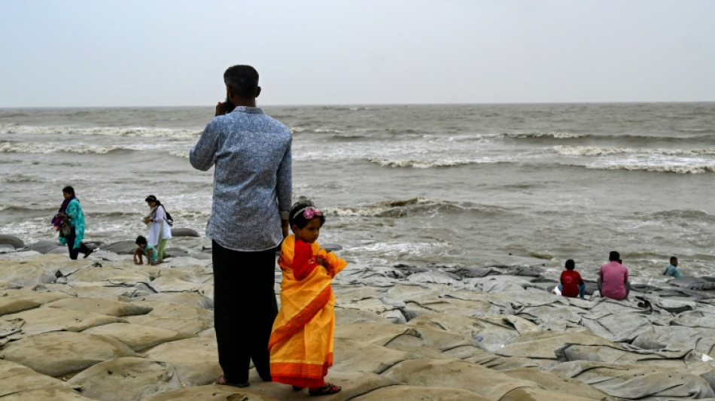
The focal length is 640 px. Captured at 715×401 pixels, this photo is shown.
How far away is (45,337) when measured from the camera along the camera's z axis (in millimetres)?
3531

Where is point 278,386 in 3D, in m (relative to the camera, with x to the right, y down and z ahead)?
(-0.38, 0.89, 3.06)

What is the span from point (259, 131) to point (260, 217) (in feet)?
1.30

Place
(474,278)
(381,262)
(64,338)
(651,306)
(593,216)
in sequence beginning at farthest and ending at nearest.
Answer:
(593,216) → (381,262) → (474,278) → (651,306) → (64,338)

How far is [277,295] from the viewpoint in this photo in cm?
589

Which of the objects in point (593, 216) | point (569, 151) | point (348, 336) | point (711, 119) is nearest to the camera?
point (348, 336)

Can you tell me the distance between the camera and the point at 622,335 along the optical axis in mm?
5867

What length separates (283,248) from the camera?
2982 millimetres

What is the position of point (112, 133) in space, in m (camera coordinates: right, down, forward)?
(-18.33, -5.01, 47.75)

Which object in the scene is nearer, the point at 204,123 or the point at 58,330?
the point at 58,330

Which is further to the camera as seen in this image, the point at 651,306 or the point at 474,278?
the point at 474,278

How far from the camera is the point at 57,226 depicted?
942 centimetres

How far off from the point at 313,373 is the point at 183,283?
172 inches

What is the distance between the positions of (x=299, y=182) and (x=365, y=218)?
6.45 m

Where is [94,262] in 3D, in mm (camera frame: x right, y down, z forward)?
(-3243, 761, 7867)

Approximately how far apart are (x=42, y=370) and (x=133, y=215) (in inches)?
507

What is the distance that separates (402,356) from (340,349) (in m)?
0.38

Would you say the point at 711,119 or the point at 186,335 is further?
the point at 711,119

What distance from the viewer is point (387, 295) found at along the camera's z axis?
277 inches

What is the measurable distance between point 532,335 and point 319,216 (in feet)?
9.37

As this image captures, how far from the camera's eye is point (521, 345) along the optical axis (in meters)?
4.83

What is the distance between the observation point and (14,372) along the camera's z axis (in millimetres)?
2965

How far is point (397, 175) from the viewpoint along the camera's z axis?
23.2 m
